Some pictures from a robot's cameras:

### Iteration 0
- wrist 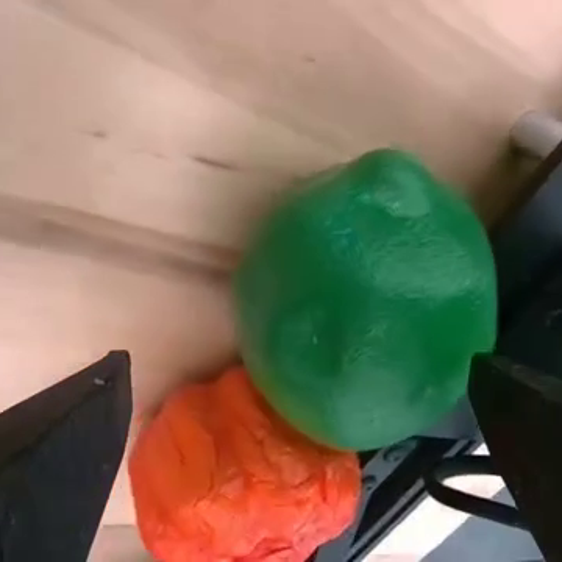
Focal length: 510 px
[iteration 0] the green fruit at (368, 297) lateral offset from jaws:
right 14 mm

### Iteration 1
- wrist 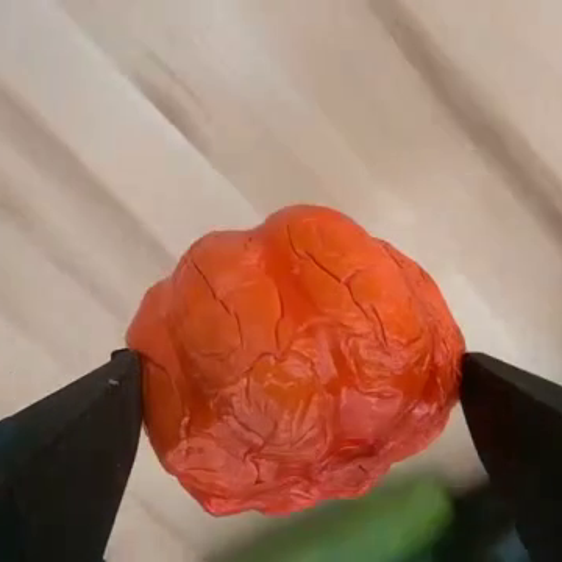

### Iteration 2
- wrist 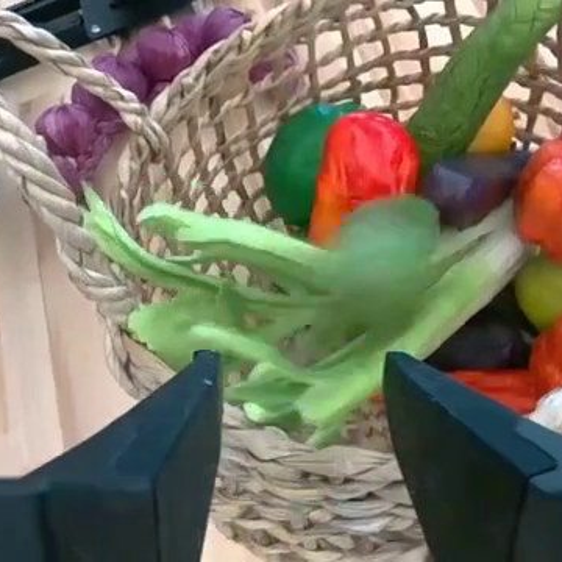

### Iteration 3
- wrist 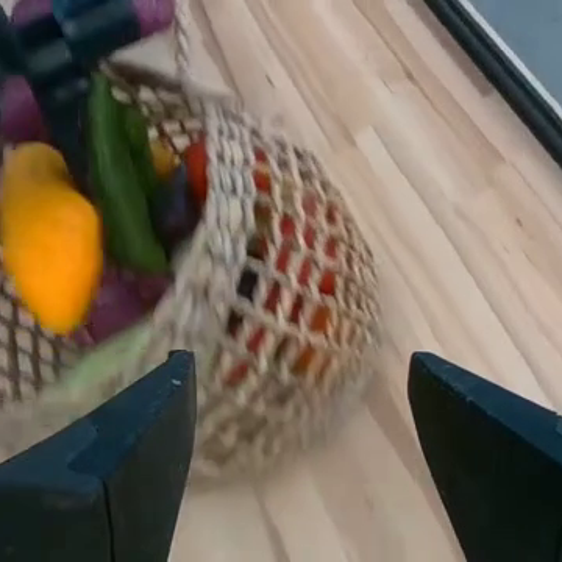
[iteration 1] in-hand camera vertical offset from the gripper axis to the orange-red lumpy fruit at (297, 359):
up 10 mm
